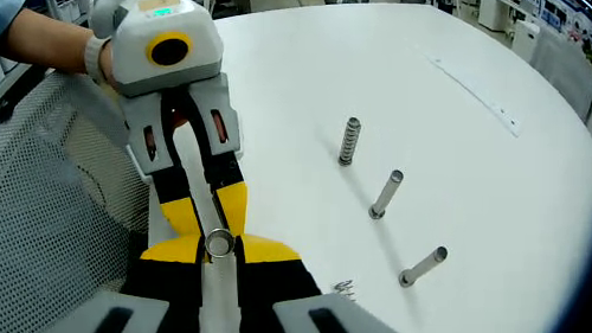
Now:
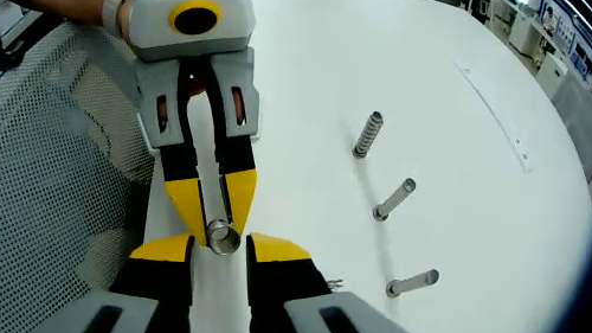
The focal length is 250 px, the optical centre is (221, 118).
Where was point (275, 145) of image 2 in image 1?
[263, 166]
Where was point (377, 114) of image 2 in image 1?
[353, 119]
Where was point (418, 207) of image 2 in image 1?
[412, 197]
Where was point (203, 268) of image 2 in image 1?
[210, 294]
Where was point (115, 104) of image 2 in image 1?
[105, 152]
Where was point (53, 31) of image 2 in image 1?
[39, 85]
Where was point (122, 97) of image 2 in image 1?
[111, 145]
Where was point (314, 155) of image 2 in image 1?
[301, 171]
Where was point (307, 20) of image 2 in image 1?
[277, 48]
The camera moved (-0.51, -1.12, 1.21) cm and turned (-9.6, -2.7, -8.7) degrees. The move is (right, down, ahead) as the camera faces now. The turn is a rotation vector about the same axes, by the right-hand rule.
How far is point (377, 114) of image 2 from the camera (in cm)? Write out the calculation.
Same point in image 1: (353, 119)
Lens distortion: too large to triangulate
Depth by eye ≈ 20.3 cm
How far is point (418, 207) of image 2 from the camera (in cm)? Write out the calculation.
Same point in image 1: (412, 197)
Lens distortion: too large to triangulate
Depth by eye ≈ 18.7 cm
